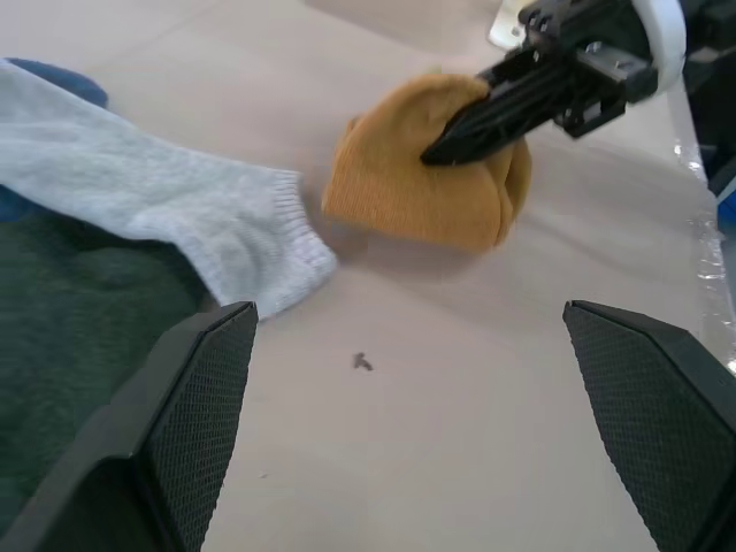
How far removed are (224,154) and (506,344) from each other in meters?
0.17

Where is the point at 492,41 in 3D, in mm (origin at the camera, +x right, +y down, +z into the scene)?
(107, -204, 388)

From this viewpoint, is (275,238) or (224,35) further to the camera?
(224,35)

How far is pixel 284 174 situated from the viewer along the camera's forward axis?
222 mm

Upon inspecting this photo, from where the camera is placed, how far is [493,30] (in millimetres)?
395

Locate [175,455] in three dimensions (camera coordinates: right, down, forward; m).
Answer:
(-0.027, 0.025, 0.063)

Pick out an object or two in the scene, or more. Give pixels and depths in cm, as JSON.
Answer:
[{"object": "sock", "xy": [426, 171], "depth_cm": 20.1}]

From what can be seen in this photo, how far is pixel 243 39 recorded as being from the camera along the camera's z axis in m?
0.31

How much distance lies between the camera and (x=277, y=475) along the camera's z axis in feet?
0.49

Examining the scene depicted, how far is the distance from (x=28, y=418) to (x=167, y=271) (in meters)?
0.06

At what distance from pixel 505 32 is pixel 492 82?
22.9 cm

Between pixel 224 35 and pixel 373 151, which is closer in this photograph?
pixel 373 151

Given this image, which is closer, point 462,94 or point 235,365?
point 235,365

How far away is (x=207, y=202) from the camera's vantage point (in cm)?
19.3

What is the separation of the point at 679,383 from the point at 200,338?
2.93 inches

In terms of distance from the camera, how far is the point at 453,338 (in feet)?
0.64

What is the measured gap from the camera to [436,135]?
0.20 meters

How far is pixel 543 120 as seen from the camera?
19.6 centimetres
